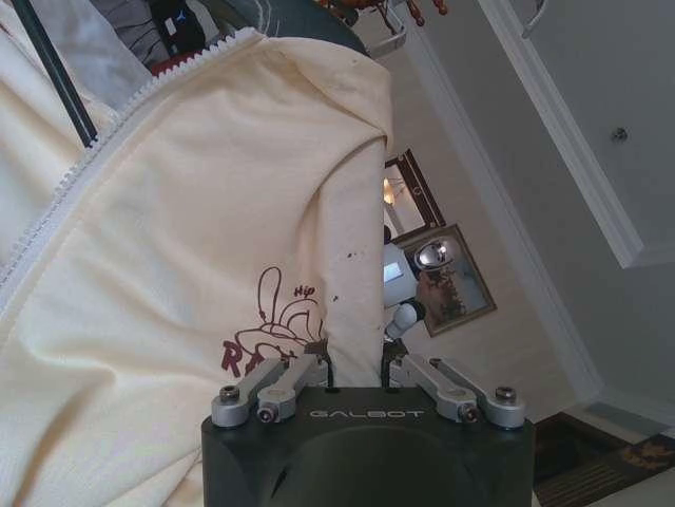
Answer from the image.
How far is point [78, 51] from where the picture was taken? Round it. 61 centimetres
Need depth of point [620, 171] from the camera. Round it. 243 centimetres
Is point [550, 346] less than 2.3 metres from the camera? no
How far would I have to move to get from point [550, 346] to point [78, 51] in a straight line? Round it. 376 centimetres
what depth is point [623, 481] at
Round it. 221 centimetres
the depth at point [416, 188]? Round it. 363 centimetres
